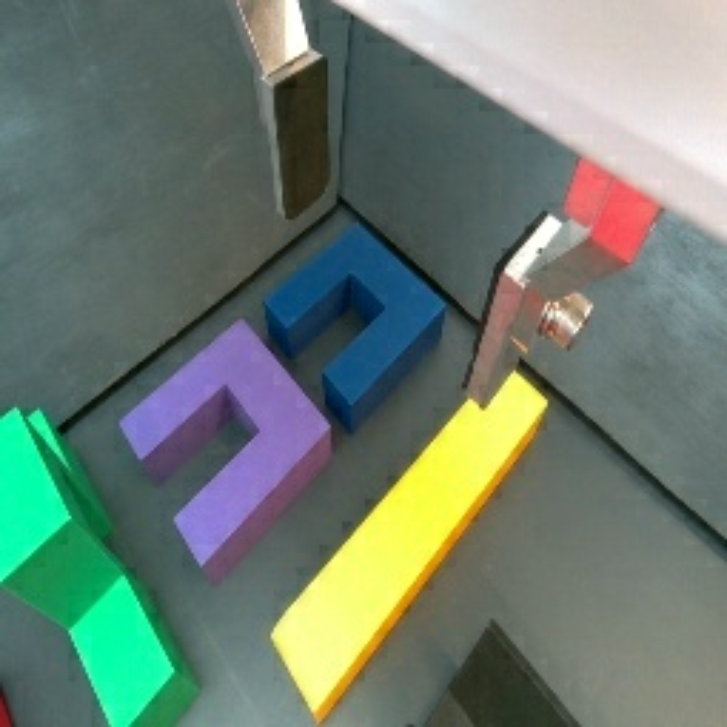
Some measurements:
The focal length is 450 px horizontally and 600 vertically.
### how far away is the blue U-shaped block at pixel x=394, y=329 from the long yellow bar at pixel x=414, y=540
(Unit: centimeters) Digits only.
12.2

### Camera-wise, the long yellow bar at pixel x=414, y=540 or the surface at x=215, y=272, which is closer?
long yellow bar at pixel x=414, y=540

### Is it the case that the surface at x=526, y=272 is closer to the camera than the surface at x=528, y=181? Return a boolean.
True

### What is the depth value of the blue U-shaped block at pixel x=394, y=329 (centimeters)? Digits only.
32.9

